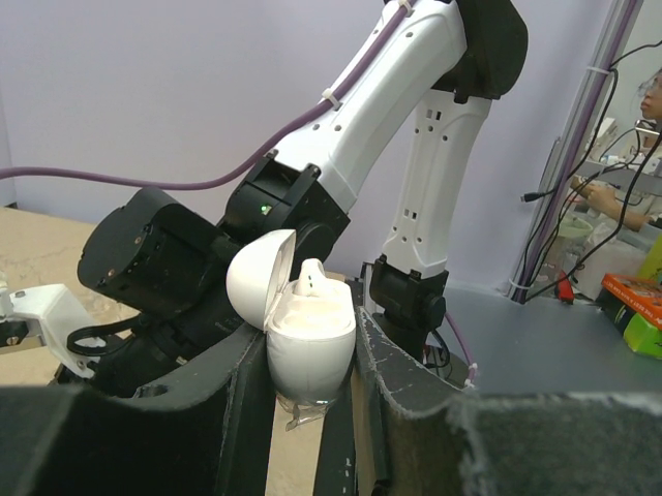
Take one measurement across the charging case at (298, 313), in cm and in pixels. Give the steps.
True span ≈ 4.9 cm
Edges: (259, 238), (339, 389)
Span in the image = sqrt((339 - 259)^2 + (389 - 238)^2) = 171 px
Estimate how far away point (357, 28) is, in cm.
65.4
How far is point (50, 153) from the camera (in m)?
0.785
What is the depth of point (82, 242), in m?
0.701
